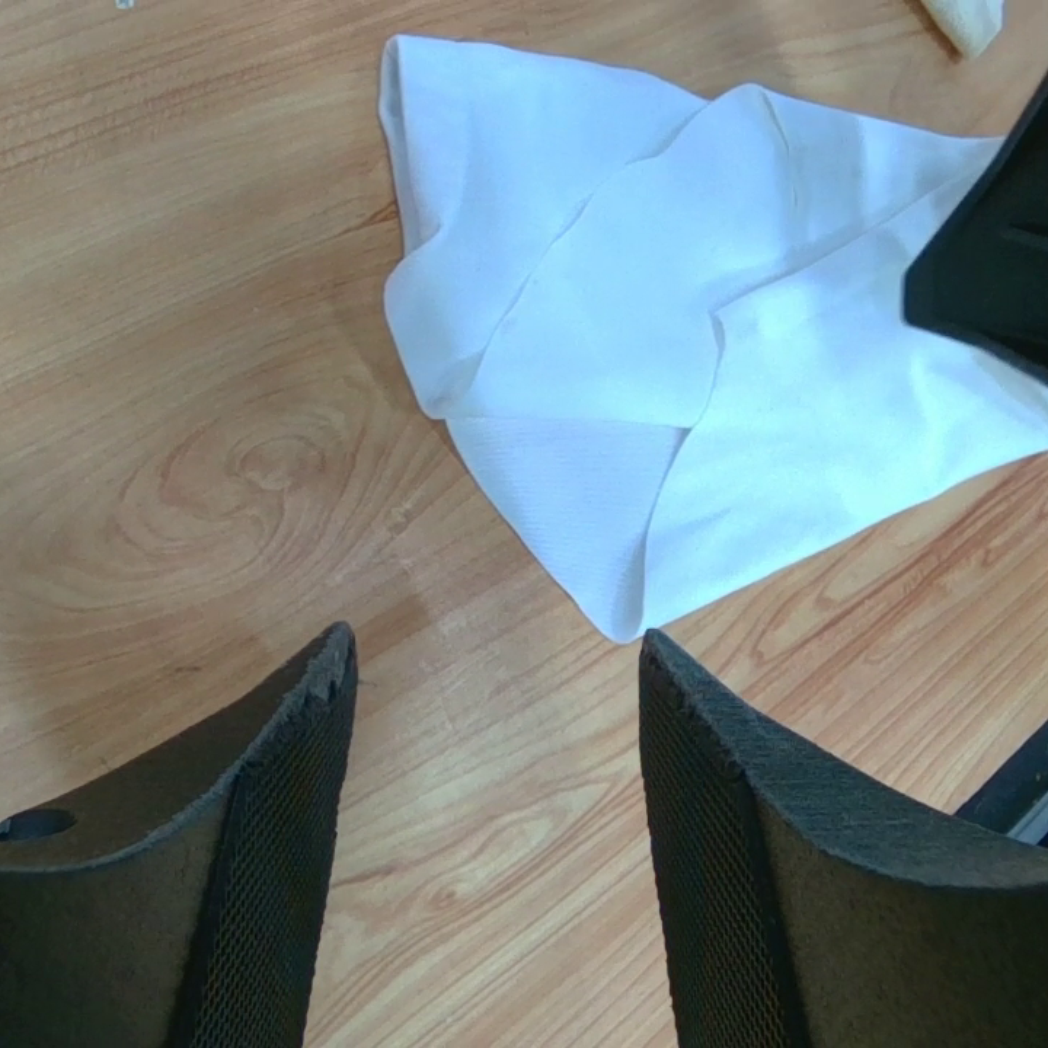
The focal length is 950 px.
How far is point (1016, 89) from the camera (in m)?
0.271
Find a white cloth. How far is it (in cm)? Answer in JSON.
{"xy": [683, 383], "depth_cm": 21.5}
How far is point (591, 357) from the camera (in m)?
0.205
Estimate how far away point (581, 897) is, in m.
0.204
